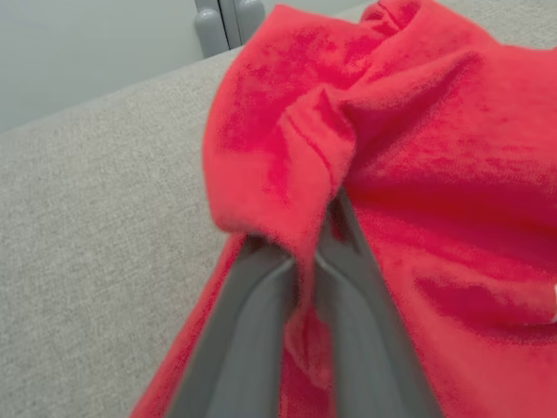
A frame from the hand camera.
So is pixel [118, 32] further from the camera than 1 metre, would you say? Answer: No
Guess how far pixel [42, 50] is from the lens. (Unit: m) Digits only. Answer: 0.577
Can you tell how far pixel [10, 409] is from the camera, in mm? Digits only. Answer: 176
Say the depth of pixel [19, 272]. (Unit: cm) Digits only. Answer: 21.6
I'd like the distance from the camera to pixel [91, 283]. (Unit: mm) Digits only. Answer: 207
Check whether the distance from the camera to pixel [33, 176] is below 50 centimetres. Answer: Yes
